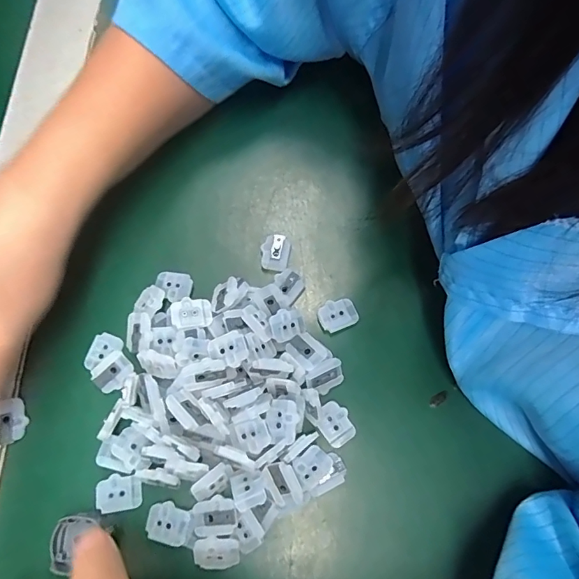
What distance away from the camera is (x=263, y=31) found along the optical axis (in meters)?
0.252

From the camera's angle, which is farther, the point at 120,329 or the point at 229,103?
the point at 229,103

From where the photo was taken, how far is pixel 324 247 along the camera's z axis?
26.3cm

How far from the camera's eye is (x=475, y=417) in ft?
0.779

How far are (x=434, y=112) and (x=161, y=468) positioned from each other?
206mm

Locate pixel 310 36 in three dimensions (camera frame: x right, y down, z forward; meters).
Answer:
(0.013, -0.153, 0.265)

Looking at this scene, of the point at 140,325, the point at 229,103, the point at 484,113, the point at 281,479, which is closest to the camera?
the point at 484,113

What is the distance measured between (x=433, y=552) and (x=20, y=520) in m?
0.209

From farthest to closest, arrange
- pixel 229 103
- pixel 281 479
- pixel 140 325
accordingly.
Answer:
pixel 229 103, pixel 140 325, pixel 281 479

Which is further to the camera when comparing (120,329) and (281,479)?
(120,329)

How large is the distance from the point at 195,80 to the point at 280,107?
0.066 metres

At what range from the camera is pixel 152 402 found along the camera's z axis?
0.734ft

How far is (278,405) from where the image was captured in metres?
0.221

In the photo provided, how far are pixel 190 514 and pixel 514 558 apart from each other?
5.72 inches

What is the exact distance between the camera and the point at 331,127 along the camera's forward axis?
0.955 feet

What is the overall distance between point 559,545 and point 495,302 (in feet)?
0.362

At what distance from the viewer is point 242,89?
286mm

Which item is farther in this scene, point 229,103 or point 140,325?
point 229,103

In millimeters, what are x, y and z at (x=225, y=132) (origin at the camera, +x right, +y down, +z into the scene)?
(-42, -103, 288)

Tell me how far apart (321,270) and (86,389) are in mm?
149

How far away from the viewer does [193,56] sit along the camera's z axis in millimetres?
242

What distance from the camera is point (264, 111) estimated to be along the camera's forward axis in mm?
296

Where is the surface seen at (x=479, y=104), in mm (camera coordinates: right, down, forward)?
(77, -75, 178)
